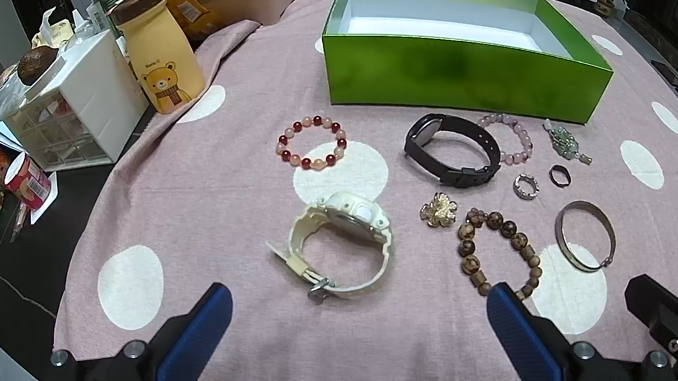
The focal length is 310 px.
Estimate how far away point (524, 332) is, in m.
0.078
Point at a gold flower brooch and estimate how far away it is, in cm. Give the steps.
Position in the image: (438, 209)
Edge pixels: (428, 226), (452, 200)
Apparent size = √((452 - 428)² + (226 - 200)²) = 35 px
Real size ≈ 2.4 cm
Depth = focal length × real size / apparent size = 310 × 2.4 / 35 = 21.3 cm
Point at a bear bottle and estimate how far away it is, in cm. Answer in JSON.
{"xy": [161, 52], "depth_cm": 24.4}
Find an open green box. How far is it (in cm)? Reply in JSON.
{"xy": [465, 75], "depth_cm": 24.1}
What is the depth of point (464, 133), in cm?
24.3
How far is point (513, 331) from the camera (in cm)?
8.6
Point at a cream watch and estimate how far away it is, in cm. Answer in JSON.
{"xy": [341, 244], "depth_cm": 20.3}
